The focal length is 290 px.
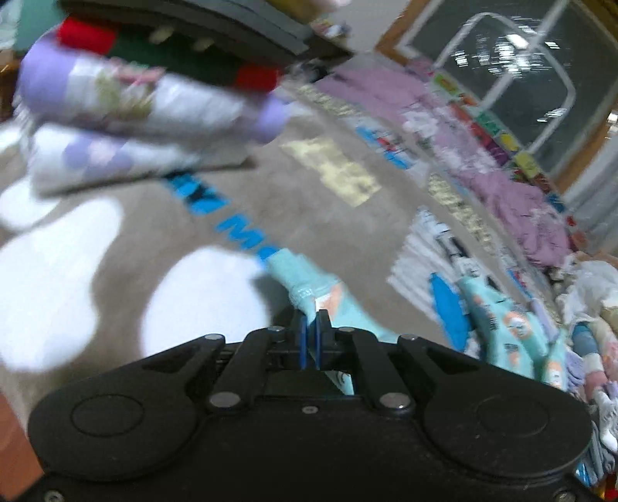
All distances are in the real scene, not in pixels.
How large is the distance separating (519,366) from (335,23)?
1.783m

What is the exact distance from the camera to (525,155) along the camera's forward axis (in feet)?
4.348

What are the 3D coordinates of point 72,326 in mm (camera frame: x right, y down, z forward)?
(-127, 41, 110)

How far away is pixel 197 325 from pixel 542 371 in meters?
0.527

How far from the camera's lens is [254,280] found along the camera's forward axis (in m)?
0.199

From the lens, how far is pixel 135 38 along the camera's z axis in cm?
11.8

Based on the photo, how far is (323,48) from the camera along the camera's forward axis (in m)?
1.552

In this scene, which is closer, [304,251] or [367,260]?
[304,251]

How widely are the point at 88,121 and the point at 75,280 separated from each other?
0.334 feet

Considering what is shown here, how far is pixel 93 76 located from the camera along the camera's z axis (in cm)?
11.2

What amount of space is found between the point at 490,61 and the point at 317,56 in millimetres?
1125

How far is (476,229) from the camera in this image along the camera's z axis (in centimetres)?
75.1

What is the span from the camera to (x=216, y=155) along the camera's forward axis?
9.46 inches

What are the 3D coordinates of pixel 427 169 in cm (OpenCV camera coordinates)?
(39.9, -27.1, 90.0)

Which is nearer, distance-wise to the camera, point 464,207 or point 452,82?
point 464,207

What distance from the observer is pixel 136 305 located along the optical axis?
14.0cm

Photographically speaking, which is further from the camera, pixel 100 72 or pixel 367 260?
pixel 367 260
